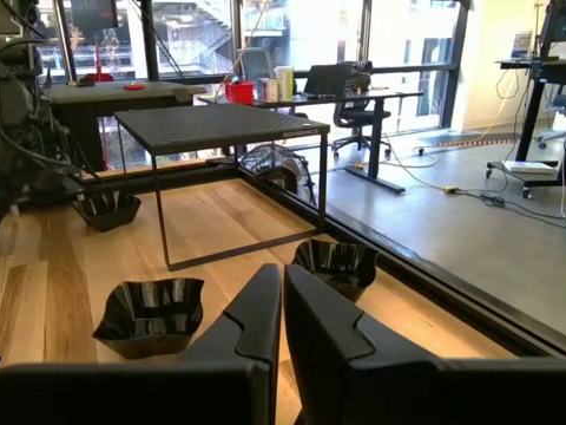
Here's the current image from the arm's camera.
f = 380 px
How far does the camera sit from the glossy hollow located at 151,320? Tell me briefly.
Looking through the camera, the glossy hollow located at 151,320 is about 35.8 cm away.
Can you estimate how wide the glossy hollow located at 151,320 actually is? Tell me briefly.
The span of the glossy hollow located at 151,320 from edge to edge is 8.8 cm.
